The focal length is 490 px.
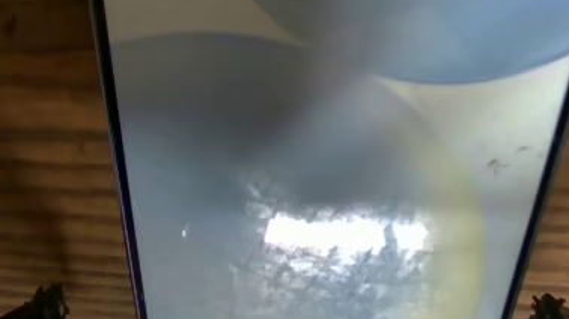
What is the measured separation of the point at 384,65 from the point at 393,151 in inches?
0.64

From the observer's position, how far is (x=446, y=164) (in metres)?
0.09

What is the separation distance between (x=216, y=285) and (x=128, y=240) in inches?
0.80

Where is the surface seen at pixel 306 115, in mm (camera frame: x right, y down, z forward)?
(4, -8, 86)

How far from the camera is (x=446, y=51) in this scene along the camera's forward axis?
3.18 inches

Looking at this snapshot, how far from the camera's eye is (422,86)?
0.08 m

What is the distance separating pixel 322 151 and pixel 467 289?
0.151ft

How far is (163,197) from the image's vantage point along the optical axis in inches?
3.71

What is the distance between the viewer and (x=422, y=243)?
3.87 inches

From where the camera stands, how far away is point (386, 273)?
10.2 centimetres

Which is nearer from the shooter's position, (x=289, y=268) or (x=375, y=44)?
(x=375, y=44)

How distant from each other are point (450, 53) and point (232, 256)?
0.188 feet

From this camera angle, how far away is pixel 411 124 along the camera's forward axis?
8.7 centimetres

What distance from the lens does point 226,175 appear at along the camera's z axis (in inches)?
3.62

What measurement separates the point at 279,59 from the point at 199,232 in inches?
1.51

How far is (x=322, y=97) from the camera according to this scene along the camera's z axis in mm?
85

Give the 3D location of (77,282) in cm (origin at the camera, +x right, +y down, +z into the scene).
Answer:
(-4.4, 2.6, 10.5)

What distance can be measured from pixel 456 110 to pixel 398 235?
28mm

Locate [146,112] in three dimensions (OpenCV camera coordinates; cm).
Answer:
(-2.4, -0.8, 8.6)
